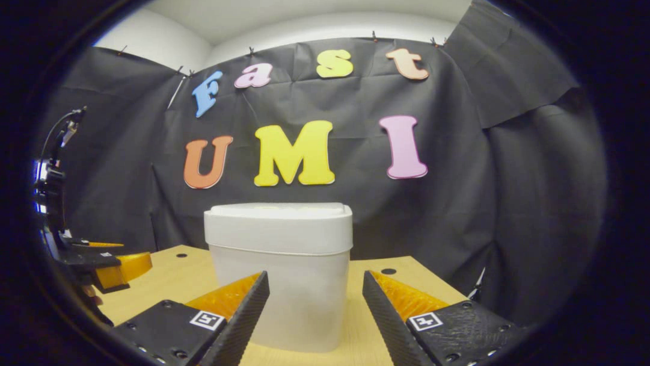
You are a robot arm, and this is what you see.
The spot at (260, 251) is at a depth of 205 millimetres.
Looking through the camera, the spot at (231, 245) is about 207 millimetres away.
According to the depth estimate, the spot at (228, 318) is 66 millimetres from the camera.
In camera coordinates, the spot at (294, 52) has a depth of 881 millimetres.
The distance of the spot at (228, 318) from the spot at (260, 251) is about 142 millimetres.
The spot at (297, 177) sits 790 millimetres from the camera.
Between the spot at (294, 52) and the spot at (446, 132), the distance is 954 millimetres.
